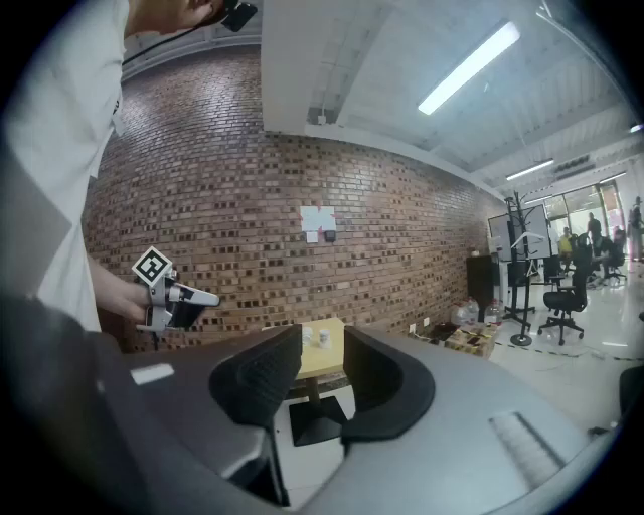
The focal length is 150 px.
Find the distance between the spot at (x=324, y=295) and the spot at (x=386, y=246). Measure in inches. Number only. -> 30.0
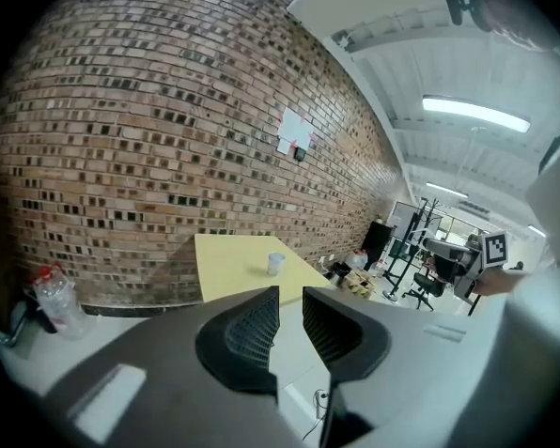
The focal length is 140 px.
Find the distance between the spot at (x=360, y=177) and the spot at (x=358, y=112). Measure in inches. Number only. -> 31.0
